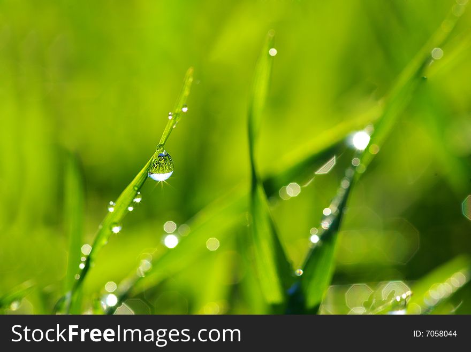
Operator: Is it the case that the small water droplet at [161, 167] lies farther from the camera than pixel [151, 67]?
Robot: No
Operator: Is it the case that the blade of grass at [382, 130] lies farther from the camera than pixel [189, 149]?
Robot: No
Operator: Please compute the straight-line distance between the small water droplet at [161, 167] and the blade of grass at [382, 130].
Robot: Roughly 0.032 m
